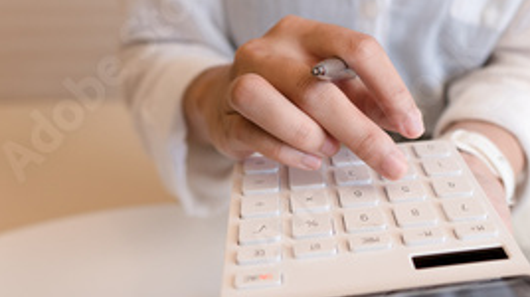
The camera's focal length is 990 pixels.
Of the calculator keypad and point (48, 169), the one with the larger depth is point (48, 169).
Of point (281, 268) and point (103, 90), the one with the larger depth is point (103, 90).
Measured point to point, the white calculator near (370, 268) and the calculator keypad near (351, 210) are 5 cm apart.
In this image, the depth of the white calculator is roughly 44 cm.
